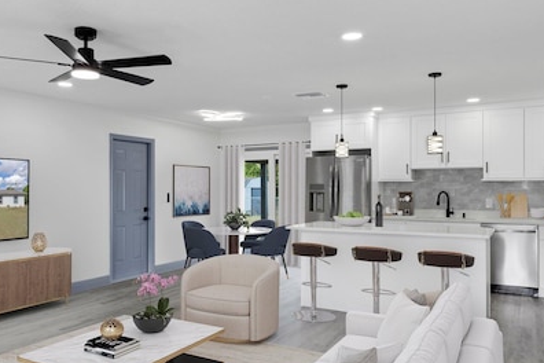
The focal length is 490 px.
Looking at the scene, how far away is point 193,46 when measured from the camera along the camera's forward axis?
13.2 feet

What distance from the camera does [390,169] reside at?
24.9 ft

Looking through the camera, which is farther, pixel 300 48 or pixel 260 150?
pixel 260 150

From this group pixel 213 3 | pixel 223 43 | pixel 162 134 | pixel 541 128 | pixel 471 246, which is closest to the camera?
pixel 213 3

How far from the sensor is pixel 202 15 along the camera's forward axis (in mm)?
3326

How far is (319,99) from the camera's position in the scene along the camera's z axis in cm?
642

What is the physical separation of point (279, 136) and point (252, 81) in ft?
11.8

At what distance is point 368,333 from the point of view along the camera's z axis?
3.39 m

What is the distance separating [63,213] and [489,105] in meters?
5.88

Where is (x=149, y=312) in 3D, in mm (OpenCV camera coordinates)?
(-876, 931, 3460)

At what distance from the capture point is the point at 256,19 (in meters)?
3.42

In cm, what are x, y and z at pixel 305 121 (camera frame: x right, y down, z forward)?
(56, -102, 848)

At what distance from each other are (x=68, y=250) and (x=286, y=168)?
412cm

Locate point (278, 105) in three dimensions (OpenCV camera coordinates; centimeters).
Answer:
(8, -105, 680)

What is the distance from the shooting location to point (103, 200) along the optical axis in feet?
22.6

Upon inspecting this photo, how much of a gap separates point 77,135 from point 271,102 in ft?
8.68

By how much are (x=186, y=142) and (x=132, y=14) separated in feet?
17.6

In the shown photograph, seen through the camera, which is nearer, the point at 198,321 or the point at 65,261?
the point at 198,321

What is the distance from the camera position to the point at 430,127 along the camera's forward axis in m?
7.31

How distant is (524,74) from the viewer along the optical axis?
5.22 meters

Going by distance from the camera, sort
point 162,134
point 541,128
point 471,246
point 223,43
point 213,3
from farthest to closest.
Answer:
point 162,134 → point 541,128 → point 471,246 → point 223,43 → point 213,3

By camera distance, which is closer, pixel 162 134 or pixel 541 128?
pixel 541 128

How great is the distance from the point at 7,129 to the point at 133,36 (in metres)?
2.78
